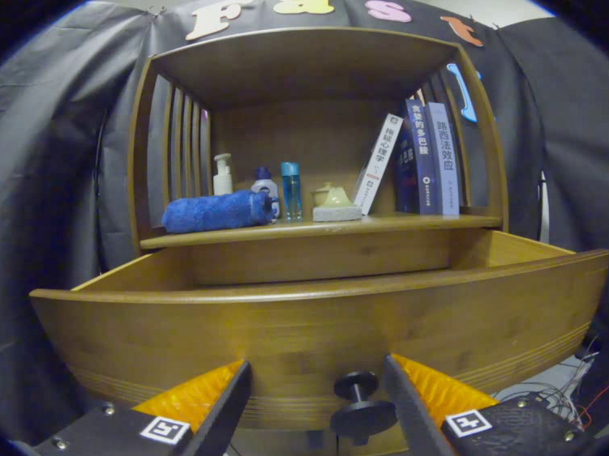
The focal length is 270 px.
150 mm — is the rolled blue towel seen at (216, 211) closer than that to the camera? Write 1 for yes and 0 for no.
0
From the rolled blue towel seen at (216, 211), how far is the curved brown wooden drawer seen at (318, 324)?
Approx. 292 mm
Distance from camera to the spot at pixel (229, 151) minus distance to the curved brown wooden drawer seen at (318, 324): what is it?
Approx. 521 mm
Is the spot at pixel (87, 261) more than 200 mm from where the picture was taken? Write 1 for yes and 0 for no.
1
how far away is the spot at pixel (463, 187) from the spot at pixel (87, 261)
Approx. 922 mm
